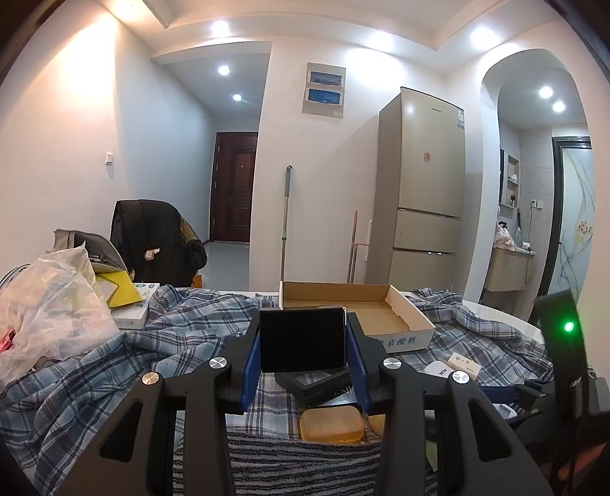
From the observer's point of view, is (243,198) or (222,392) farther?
(243,198)

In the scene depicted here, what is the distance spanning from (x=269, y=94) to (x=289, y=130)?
0.365m

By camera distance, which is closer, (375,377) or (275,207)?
(375,377)

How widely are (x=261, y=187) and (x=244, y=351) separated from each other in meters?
1.742

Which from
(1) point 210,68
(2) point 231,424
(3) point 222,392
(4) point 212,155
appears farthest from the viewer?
(4) point 212,155

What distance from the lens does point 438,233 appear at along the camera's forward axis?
53.30 inches

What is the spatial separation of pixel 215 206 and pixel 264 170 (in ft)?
9.680

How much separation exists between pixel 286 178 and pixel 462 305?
1.524 m

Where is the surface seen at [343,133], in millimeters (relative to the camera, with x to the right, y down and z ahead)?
(301, -969, 1639)

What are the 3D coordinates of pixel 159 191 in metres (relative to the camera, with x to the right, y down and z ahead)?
(-1.712, -0.780, 2.301)

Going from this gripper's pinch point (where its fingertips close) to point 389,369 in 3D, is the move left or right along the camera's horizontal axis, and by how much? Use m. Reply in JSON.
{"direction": "right", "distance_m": 0.028}

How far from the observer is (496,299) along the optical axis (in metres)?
2.005

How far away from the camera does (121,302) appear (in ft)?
1.028

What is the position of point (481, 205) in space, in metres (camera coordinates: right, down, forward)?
(1.358, -0.398, 1.393)

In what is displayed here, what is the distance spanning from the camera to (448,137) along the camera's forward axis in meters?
1.193

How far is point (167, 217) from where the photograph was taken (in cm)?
126.9

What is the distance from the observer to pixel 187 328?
0.307 meters

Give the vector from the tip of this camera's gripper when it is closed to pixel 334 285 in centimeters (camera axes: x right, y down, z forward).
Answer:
(6.1, 2.3, 34.3)

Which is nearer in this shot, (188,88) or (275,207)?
(275,207)

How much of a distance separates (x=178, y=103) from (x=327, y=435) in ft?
11.212

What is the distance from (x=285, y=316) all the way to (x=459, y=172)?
167.3cm

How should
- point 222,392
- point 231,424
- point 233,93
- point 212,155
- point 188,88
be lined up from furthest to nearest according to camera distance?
1. point 212,155
2. point 233,93
3. point 188,88
4. point 231,424
5. point 222,392

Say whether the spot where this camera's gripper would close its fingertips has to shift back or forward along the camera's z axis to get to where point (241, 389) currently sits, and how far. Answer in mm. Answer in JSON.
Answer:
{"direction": "back", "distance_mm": 65}

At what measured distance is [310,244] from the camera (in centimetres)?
181.8

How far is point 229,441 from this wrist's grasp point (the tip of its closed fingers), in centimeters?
13.7

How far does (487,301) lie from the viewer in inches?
78.36

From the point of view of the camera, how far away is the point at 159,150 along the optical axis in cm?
211.2
